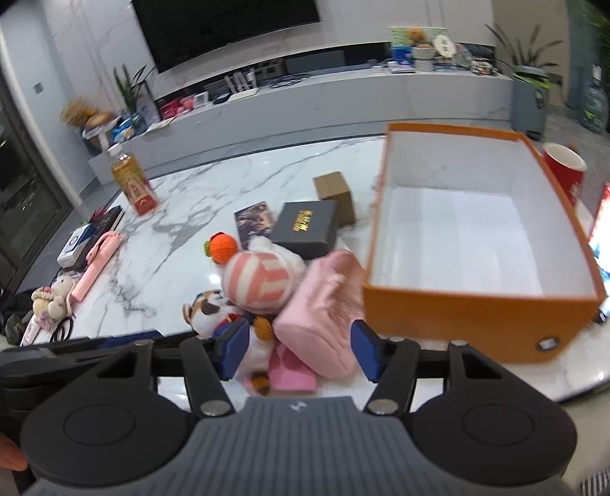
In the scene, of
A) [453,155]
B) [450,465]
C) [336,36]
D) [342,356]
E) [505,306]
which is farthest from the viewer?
[336,36]

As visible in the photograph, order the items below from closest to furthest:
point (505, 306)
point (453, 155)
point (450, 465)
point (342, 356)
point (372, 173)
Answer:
point (450, 465) → point (505, 306) → point (342, 356) → point (453, 155) → point (372, 173)

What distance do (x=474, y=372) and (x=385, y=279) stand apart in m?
0.260

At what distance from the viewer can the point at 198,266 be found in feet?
1.446

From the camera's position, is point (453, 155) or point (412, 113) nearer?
point (453, 155)

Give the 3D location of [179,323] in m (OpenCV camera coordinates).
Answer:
(-0.182, 0.090, 0.367)

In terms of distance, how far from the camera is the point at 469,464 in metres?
0.035

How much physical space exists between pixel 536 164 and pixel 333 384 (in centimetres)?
37.9

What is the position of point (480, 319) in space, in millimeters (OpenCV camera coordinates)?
(133, 46, 185)

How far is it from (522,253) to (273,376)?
34.6 cm

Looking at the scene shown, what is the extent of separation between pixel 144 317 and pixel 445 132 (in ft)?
1.764

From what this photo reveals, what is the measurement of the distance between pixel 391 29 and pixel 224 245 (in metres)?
1.720

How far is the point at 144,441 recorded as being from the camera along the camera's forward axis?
0.039m

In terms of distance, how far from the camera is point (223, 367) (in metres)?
0.091

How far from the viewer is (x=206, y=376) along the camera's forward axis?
0.068 metres

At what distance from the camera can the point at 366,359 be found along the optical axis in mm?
102

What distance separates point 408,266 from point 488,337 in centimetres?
15.4

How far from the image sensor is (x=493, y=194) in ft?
1.222

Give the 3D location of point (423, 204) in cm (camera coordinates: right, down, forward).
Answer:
(17.6, -8.4, 40.1)

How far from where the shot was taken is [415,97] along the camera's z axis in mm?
1401

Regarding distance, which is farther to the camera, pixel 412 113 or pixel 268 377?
pixel 412 113

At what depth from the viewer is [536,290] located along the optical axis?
0.841ft

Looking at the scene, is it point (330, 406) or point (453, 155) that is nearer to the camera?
point (330, 406)
